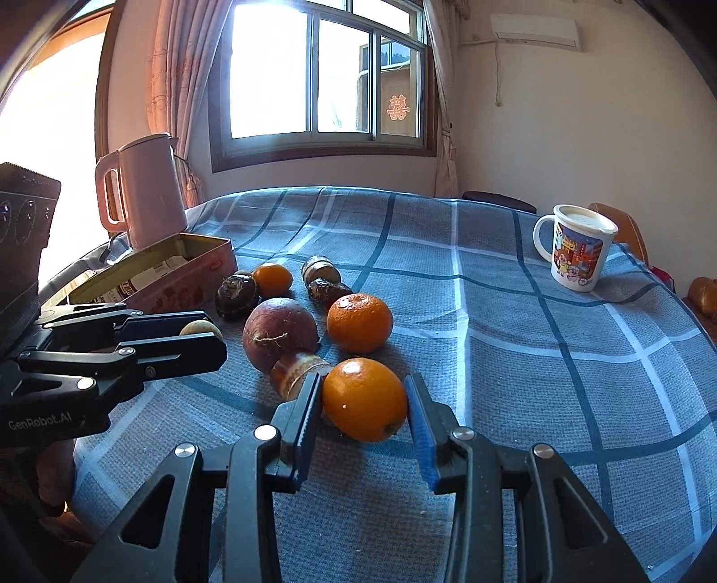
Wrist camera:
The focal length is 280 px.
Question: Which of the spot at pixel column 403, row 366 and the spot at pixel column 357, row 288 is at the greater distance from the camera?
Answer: The spot at pixel column 357, row 288, I'd say.

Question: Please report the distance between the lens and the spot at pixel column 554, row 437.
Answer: Roughly 5.1 inches from the viewpoint.

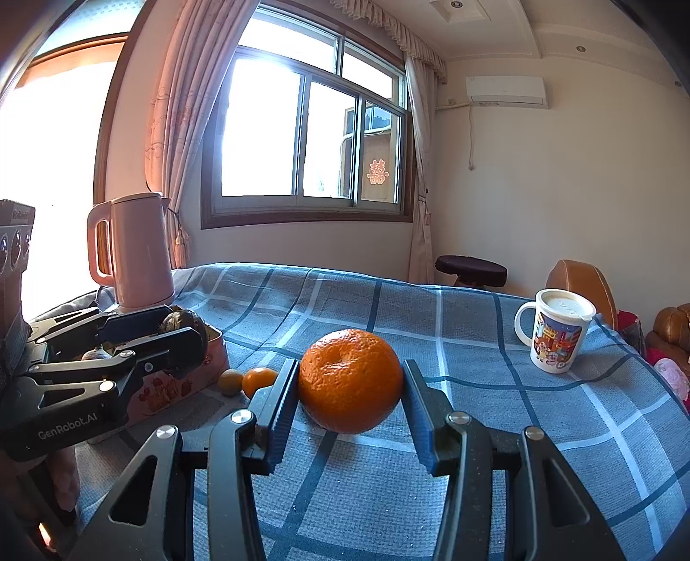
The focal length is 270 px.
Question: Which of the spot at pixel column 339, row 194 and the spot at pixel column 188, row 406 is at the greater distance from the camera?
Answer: The spot at pixel column 339, row 194, I'd say.

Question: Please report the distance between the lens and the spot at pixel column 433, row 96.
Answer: Roughly 77.1 inches from the viewpoint.

